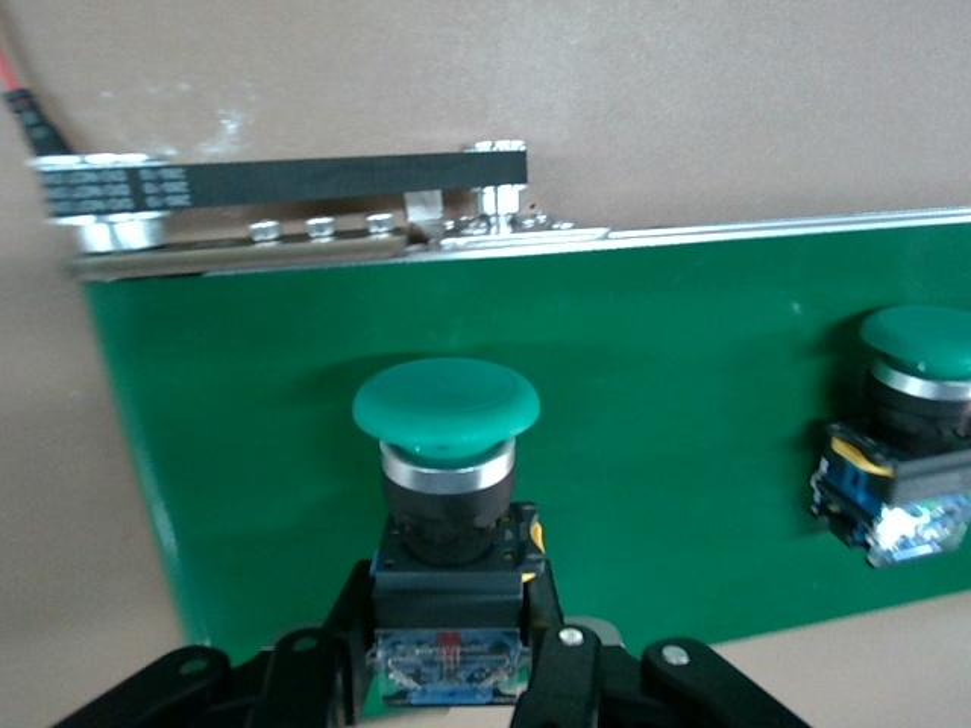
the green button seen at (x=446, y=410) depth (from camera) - 12.9 centimetres
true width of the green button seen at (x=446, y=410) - 4.2 centimetres
